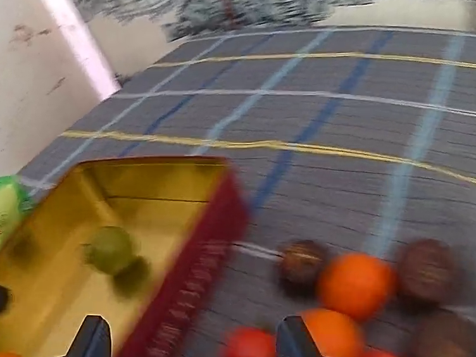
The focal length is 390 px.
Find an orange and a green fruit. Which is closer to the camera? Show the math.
Orange: at (354, 285), depth ≈ 18.1 cm
Green fruit: at (111, 253), depth ≈ 28.3 cm
Depths: 18.1 < 28.3
Closer: orange
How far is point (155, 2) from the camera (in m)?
0.817
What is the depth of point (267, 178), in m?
0.320
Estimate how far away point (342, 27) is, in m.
0.525
